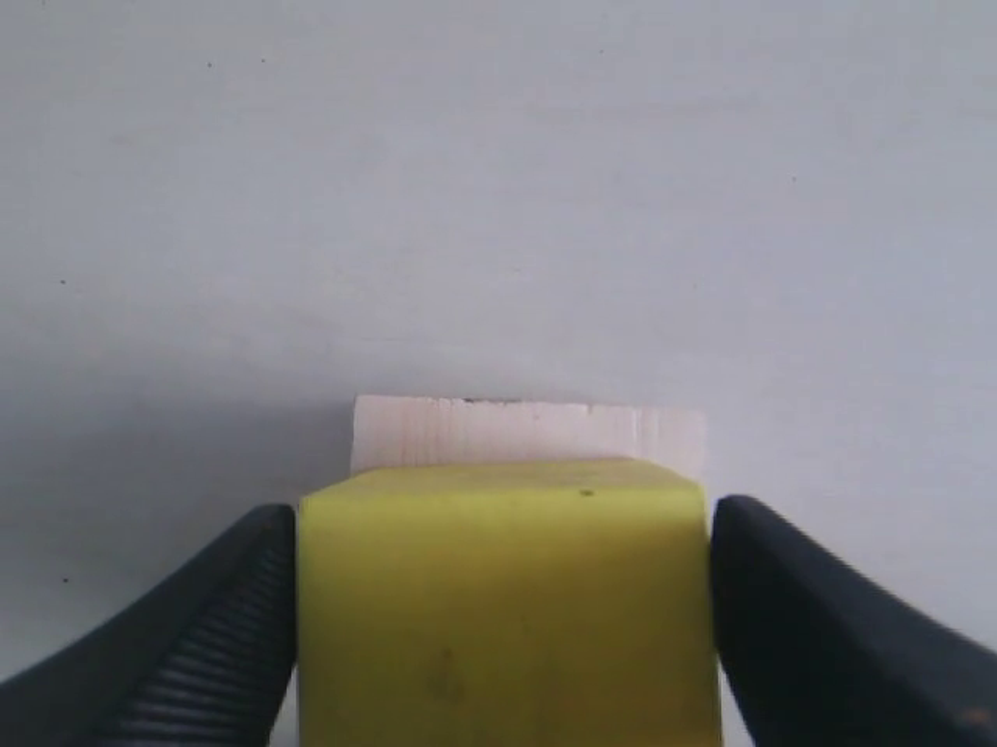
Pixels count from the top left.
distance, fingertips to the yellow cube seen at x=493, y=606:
1.8 centimeters
